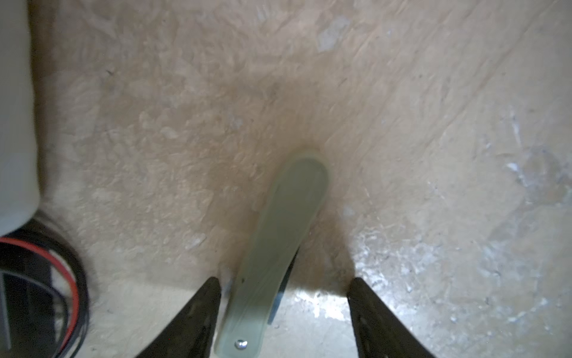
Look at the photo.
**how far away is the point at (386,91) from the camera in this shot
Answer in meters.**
~0.084 meters

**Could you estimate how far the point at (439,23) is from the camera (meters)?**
~0.079 meters

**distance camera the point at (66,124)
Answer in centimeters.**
~8.8 centimeters

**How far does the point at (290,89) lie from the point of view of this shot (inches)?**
~3.3 inches

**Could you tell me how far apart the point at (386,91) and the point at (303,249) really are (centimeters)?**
~7.5 centimeters

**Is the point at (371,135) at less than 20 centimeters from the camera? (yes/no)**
yes

